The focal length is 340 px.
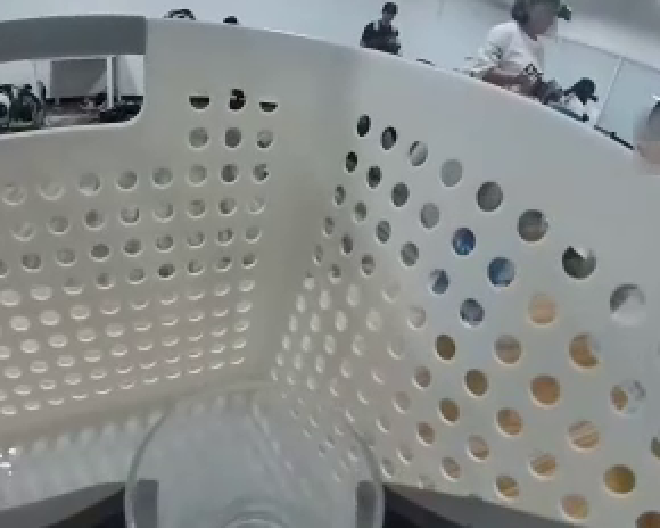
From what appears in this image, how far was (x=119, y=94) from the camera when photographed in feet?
12.62

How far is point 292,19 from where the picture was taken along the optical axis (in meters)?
4.46

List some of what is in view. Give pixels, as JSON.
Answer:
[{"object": "clear plastic cup", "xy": [251, 520]}]

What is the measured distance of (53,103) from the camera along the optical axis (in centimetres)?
342.3

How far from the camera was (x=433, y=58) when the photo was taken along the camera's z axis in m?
5.50

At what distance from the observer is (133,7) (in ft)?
11.61

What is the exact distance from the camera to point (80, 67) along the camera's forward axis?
11.136ft
